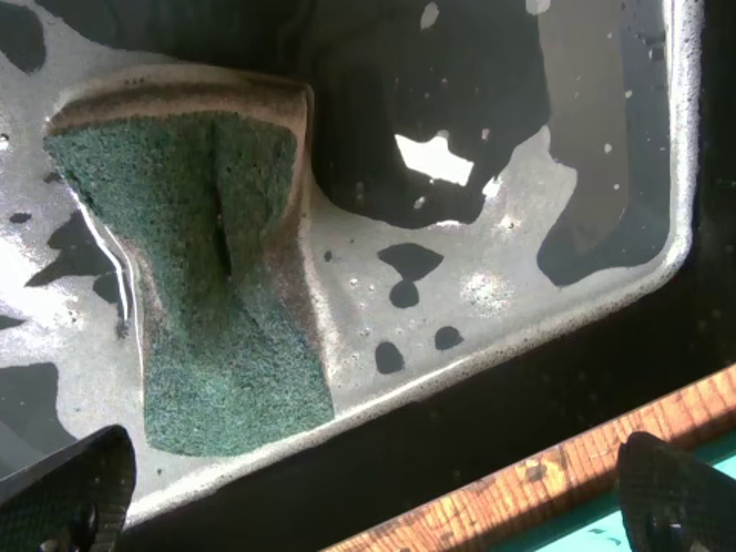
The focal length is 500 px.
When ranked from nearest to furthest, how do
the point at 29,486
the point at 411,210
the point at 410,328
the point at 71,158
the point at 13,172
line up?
the point at 29,486
the point at 71,158
the point at 13,172
the point at 411,210
the point at 410,328

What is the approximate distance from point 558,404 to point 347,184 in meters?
0.099

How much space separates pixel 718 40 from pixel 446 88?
0.245 feet

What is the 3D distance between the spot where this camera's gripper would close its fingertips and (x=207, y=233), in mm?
55

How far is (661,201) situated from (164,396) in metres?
0.161

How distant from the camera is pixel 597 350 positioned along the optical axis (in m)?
0.172

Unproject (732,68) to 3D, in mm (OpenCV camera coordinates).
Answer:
(97, -56, 130)

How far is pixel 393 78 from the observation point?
0.123m

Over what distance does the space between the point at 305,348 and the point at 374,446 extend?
6.2 centimetres

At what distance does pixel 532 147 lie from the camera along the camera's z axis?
0.141 metres

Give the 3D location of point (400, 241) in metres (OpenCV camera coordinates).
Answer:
(0.010, -0.010, 0.147)

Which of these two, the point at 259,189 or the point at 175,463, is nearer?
the point at 259,189

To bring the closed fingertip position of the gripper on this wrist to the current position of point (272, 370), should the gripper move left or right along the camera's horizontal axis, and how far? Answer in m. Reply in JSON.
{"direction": "left", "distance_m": 0.025}

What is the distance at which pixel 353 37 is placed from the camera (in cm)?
11.6

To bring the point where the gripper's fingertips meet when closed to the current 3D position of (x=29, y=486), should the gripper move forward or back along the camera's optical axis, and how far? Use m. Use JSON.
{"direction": "back", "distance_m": 0.027}

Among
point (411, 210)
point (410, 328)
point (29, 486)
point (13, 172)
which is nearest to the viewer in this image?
point (29, 486)

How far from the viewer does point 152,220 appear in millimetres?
98

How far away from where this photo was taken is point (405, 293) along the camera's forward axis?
15.7cm

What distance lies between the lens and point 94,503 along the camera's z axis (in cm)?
8.2

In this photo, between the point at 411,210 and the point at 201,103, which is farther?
the point at 411,210

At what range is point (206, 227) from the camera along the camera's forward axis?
102 mm

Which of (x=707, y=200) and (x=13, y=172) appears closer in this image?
(x=13, y=172)

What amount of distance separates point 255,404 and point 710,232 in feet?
0.509

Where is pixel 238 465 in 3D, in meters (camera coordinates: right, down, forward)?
(-0.046, 0.068, 0.179)

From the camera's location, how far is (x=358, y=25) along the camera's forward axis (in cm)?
11.5

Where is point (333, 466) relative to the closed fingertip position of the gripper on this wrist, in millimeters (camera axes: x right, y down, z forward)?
(-13, 33, 78)

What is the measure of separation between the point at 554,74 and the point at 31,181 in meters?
0.133
